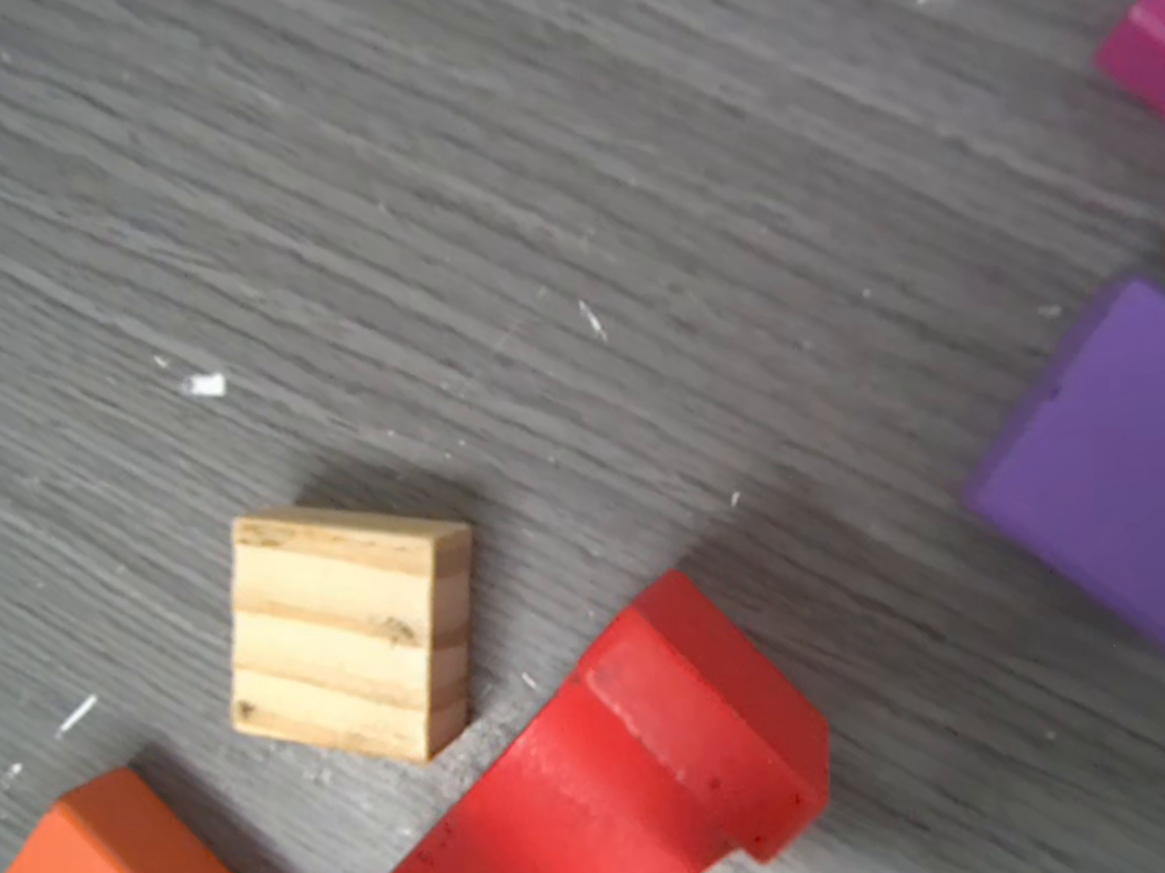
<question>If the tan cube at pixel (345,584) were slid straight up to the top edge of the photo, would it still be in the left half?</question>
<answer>Yes.</answer>
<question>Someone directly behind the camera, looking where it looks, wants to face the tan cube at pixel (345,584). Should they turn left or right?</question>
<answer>Left.</answer>
